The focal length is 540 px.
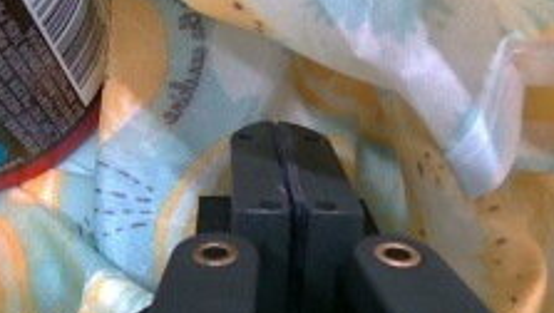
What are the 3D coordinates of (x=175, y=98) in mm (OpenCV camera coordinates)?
(-21, -12, 111)

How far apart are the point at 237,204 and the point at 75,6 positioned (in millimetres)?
49

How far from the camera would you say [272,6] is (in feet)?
0.334

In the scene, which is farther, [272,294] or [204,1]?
[204,1]

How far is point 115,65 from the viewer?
11.1 centimetres

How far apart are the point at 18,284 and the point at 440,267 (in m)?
0.076

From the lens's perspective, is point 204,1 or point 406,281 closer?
point 406,281

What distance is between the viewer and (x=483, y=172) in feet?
0.293

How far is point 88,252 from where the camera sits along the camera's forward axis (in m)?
0.104

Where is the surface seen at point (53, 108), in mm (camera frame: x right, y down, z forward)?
(-43, -9, 100)

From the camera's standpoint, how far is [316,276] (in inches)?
3.13

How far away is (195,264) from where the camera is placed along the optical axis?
2.71 inches

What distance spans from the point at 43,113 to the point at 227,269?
2.11 inches

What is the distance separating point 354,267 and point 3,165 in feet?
0.236

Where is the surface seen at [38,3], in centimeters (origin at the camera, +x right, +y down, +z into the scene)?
(-3.9, -2.5, 8.4)

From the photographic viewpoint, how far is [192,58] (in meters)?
0.112

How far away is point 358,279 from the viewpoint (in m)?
0.070

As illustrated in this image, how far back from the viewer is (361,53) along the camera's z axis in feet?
0.337

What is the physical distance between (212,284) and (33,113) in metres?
0.054
